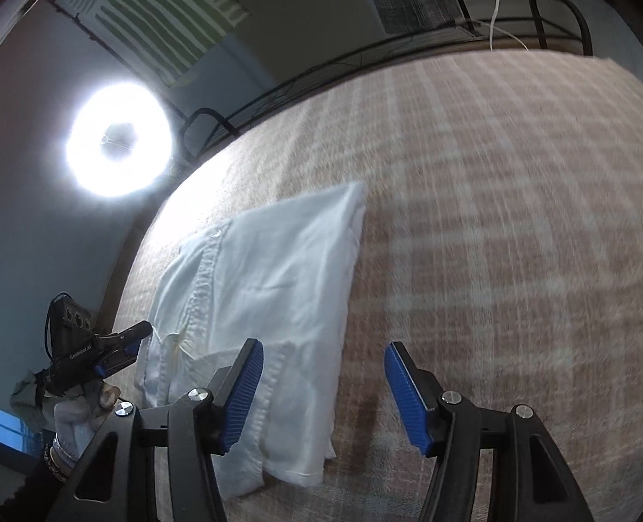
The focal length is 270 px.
How far is the point at (304, 325) from me, looking through this camera?
15.2 centimeters

I wonder if the point at (260, 182) is further away from the camera than the point at (382, 163).
yes

Compute the depth of the point at (286, 383) in camera coordinates.
14.1 centimeters

What distance separates the point at (107, 173) from the camera?
49.8 centimeters

Estimate depth: the point at (484, 417).
6.4 centimeters

